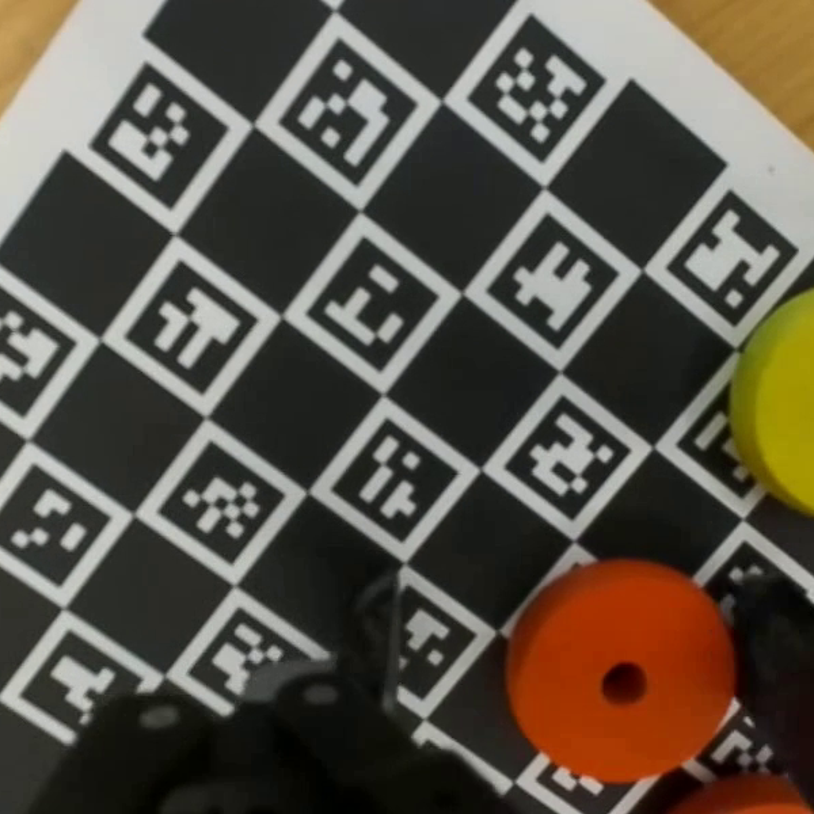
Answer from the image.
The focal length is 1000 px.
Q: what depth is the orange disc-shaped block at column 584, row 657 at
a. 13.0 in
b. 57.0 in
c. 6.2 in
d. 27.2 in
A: c. 6.2 in
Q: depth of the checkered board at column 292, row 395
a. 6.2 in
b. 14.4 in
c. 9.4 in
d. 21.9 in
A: a. 6.2 in
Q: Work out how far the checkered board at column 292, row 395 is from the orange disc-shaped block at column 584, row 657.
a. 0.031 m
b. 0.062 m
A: b. 0.062 m
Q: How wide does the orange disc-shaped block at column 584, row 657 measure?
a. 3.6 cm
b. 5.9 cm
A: a. 3.6 cm
